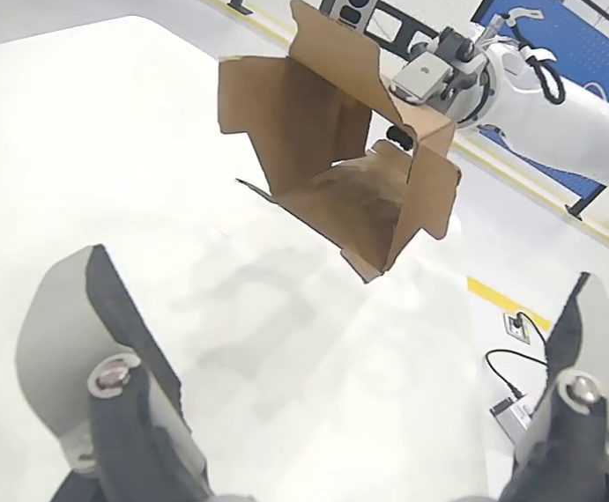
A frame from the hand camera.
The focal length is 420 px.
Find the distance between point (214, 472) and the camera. 259mm
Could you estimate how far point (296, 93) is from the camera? 238mm
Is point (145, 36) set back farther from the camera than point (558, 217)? Nope
